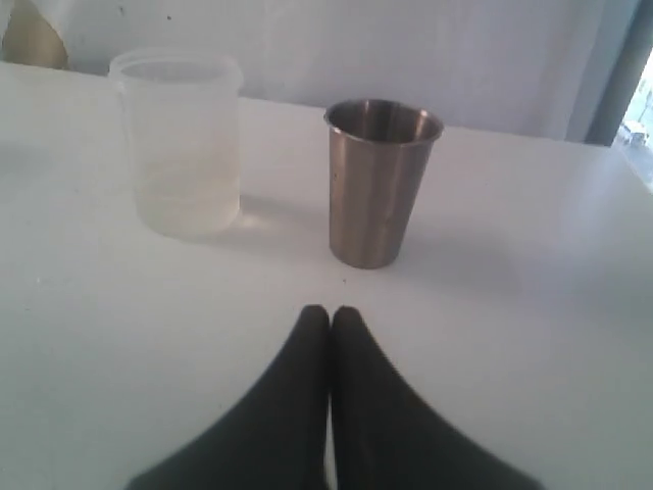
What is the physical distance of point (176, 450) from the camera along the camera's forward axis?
27.4 cm

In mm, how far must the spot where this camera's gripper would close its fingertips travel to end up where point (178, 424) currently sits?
204

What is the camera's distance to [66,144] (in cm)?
57.9

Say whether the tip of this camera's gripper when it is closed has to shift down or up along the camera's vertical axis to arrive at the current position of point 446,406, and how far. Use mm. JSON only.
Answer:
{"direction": "down", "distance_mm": 79}

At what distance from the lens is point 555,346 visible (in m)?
0.363

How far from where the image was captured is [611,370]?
1.140 feet

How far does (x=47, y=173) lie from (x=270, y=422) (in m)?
0.531

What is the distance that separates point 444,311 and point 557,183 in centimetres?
30.2

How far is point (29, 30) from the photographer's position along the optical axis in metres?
0.786

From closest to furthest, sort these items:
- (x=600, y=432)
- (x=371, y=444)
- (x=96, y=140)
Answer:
(x=371, y=444) < (x=600, y=432) < (x=96, y=140)

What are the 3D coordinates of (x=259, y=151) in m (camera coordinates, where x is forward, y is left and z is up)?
(0.606, 0.079, 0.086)

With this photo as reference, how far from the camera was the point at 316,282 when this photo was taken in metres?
0.403

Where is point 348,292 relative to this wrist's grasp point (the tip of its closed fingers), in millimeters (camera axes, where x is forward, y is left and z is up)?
(276, -17, -21)

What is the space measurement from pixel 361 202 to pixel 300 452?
0.318 meters

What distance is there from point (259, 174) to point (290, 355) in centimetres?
47.6

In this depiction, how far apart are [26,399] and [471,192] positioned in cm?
44.9

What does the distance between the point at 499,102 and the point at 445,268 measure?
396mm

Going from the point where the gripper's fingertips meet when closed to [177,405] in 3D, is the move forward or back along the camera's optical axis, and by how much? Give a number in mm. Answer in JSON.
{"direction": "forward", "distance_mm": 178}

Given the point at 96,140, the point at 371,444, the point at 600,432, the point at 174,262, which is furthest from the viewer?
the point at 96,140

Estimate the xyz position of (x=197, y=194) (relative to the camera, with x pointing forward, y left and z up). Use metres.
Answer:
(0.420, 0.107, 0.024)

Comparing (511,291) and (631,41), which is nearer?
(511,291)

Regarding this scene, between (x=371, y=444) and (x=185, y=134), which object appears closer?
(x=371, y=444)

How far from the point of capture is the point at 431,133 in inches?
15.24

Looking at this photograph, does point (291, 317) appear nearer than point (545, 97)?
Yes

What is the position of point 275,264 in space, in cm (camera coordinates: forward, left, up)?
(41.8, 4.1, -3.5)

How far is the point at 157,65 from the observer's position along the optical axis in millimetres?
428

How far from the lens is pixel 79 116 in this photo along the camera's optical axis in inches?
25.65
